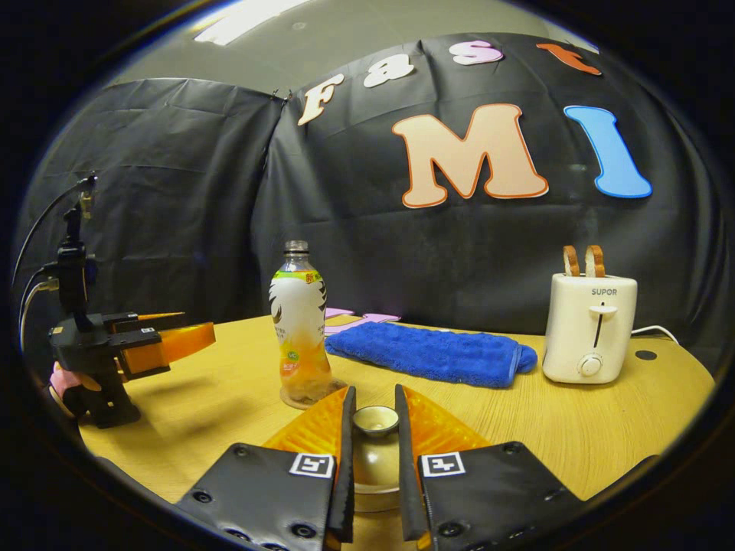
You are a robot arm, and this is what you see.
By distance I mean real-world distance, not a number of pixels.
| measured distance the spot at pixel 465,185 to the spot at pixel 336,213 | 19.8 inches |
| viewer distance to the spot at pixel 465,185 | 22.3 inches |
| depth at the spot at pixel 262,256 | 43.6 inches |
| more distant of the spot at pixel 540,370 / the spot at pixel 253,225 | the spot at pixel 253,225 |
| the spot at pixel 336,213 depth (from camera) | 35.4 inches |
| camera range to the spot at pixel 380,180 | 29.7 inches |
